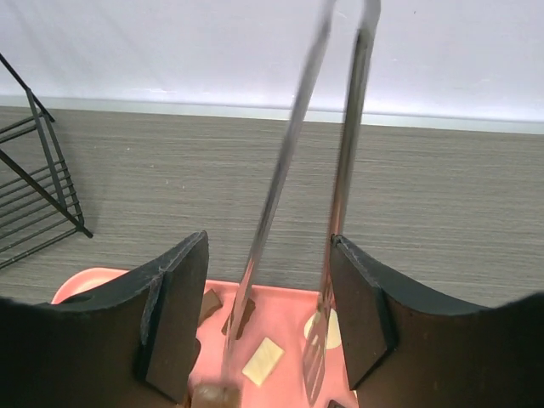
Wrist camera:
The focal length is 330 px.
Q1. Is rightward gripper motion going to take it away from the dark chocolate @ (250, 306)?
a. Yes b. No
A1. a.

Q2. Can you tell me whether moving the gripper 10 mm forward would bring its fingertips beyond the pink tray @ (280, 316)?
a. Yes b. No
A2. b.

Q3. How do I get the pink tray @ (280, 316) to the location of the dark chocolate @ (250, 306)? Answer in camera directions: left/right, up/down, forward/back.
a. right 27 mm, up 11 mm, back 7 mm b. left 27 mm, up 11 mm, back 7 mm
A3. b.

